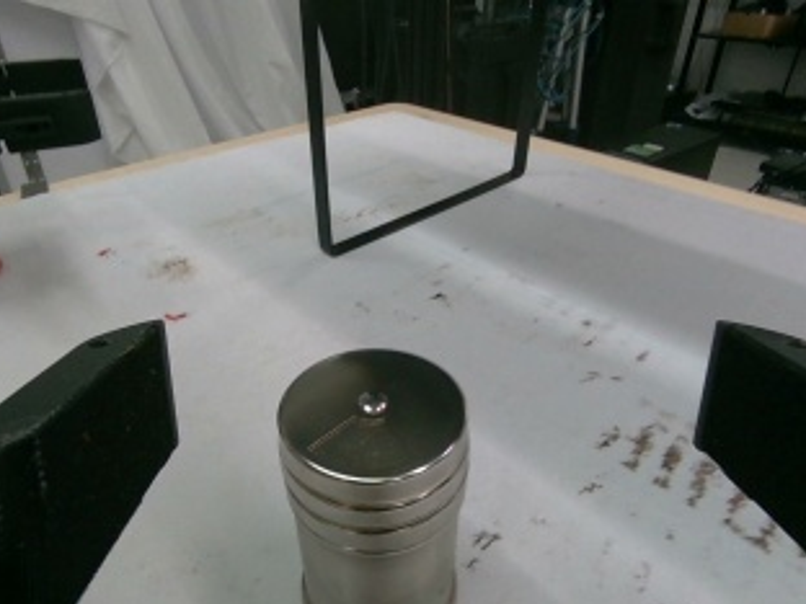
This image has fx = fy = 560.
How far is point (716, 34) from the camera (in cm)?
259.2
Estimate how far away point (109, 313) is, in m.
0.291
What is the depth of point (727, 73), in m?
2.823
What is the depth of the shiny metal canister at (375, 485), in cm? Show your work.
Real size ≈ 3.7 cm
Edge pixels: (288, 485), (463, 485)
Size in the image = 463 - 288 = 175 px
Depth = focal length · real size / size in the image = 560 · 3.7 / 175 = 11.8 cm
